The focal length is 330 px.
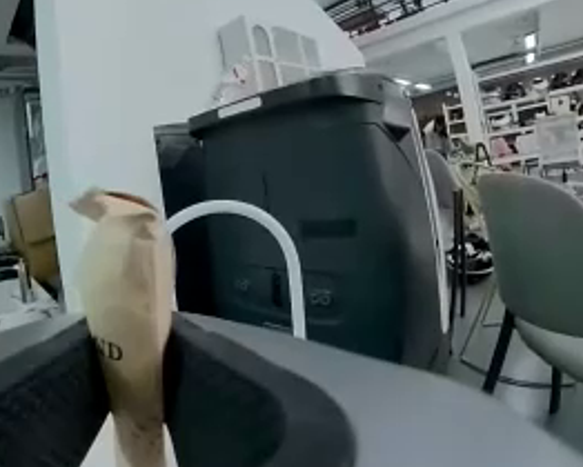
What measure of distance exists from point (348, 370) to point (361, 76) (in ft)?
2.422

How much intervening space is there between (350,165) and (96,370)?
69.4 centimetres

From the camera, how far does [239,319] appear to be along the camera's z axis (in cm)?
96.8

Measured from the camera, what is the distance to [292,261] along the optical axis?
449 mm

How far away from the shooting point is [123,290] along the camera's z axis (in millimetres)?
77

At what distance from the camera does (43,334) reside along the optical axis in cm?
7.3

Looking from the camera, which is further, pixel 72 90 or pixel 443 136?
pixel 443 136

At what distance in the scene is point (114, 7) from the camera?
0.637 metres

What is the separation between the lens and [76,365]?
0.256 ft

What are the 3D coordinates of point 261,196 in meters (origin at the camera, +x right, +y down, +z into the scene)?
(-0.070, -0.088, 0.843)

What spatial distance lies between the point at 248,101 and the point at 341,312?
0.511 metres

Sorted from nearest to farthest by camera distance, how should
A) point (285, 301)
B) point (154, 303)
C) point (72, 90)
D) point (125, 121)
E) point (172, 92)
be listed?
point (154, 303) → point (72, 90) → point (125, 121) → point (285, 301) → point (172, 92)

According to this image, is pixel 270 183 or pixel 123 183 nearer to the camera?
pixel 123 183

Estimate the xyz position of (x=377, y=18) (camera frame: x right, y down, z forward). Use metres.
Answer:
(1.715, -3.440, 5.318)

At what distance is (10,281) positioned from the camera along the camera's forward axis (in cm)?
107.1

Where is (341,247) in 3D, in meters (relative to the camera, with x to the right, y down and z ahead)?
(0.106, 0.031, 0.779)

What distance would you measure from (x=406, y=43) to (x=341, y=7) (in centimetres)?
147.1

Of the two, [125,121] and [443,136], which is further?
[443,136]

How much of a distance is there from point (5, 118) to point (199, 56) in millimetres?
2552

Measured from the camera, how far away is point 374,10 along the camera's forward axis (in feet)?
17.264

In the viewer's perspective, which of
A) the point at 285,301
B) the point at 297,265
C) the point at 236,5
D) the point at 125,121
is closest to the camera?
the point at 297,265

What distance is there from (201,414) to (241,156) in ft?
2.628

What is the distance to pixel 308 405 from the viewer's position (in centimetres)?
6.7
